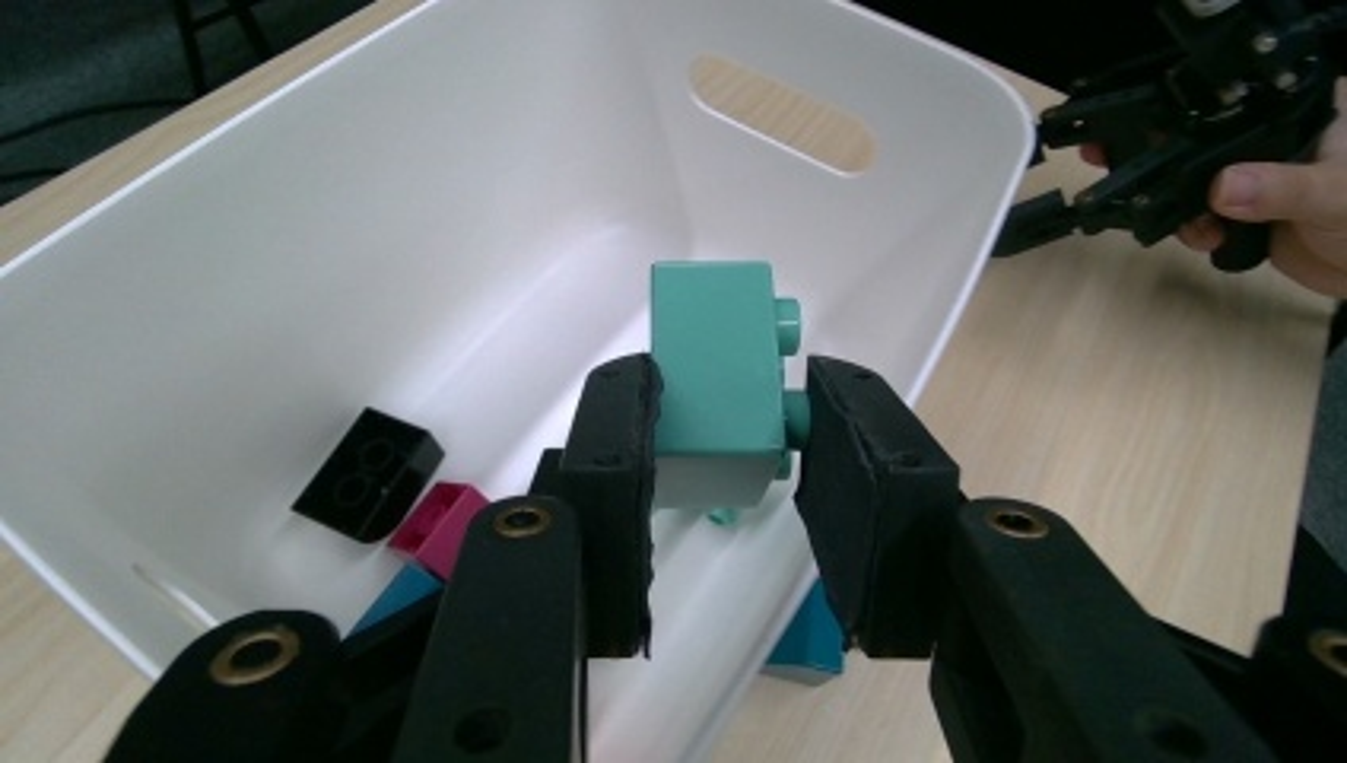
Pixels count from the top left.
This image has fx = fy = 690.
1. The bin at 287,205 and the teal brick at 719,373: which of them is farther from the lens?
Probably the bin.
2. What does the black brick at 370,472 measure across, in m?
Somewhere near 0.04 m.
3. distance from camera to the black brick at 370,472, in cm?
Maybe 26 cm.
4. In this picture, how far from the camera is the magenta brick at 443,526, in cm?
It's 24 cm away.
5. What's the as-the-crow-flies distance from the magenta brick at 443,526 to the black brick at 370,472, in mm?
About 41 mm apart.
